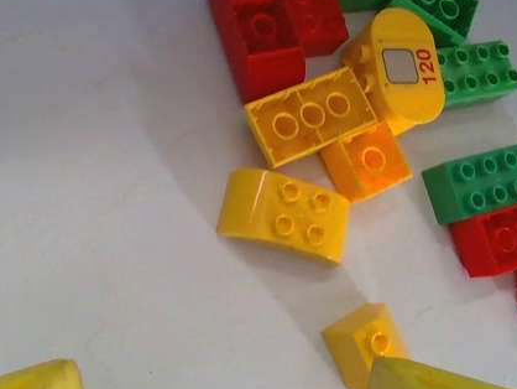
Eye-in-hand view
**Question:** How wide do my fingers need to spread to hold the small yellow lego at (270,208)? Tell me briefly.
**Answer:** 31 mm or so.

**Question:** Report the depth value at the small yellow lego at (270,208). Tell me briefly.
**Answer:** Estimated at 220 mm.

**Question:** The small yellow lego at (270,208): how long? Tell me briefly.
**Answer:** 59 mm, roughly.

**Question:** Pick the farther one: the small sloped yellow brick at (363,336) or the long red lego at (501,240). Tell me briefly.
**Answer:** The long red lego, by depth.

**Question:** distance the small yellow lego at (270,208) and the long red lego at (501,240)
Tell me briefly.
**Answer:** About 132 mm.

